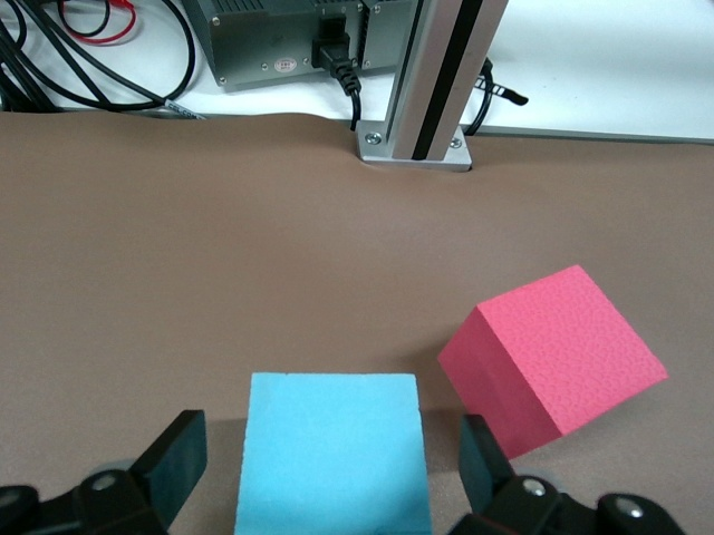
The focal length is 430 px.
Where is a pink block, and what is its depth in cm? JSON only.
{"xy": [543, 357], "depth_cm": 17.4}
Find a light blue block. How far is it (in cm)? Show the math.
Position in the image: (336, 467)
Endpoints: (243, 454), (423, 454)
Size in pixels = 423 - 243 = 180 px
Physical size ≈ 6.0 cm
Distance from the camera = focal length × physical size / size in pixels = 430 × 6.0 / 180 = 14.3 cm
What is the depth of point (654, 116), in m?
0.407
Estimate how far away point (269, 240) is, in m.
0.257
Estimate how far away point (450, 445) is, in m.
0.208
